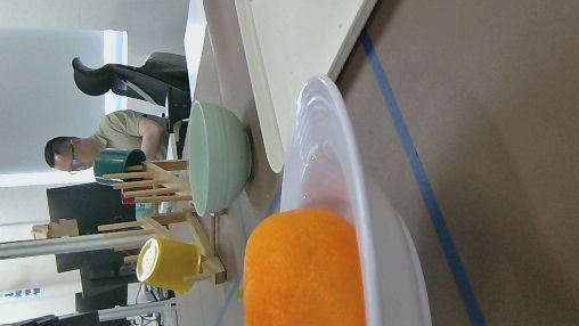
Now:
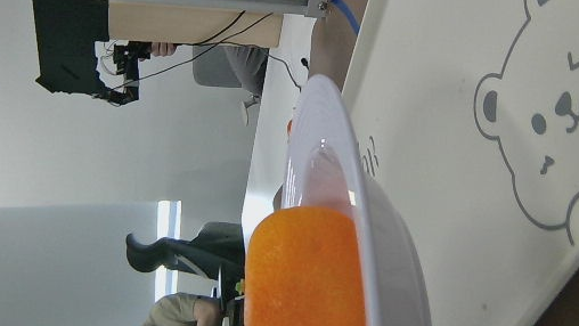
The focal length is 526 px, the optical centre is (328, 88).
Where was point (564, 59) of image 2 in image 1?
out of view
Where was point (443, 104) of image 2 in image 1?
out of view
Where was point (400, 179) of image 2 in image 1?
out of view
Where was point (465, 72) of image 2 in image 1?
out of view
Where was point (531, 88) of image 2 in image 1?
out of view
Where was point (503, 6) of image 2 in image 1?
out of view
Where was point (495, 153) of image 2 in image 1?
out of view
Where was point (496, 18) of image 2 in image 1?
out of view
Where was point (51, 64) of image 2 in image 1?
out of view
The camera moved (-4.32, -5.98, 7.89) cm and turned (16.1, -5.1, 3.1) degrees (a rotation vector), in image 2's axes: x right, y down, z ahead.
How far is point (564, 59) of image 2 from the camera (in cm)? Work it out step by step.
Match in image 1: out of view, so can't triangulate
Depth by eye ≈ 23.6 cm
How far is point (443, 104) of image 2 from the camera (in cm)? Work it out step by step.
Match in image 1: out of view, so can't triangulate
Depth by eye ≈ 33.4 cm
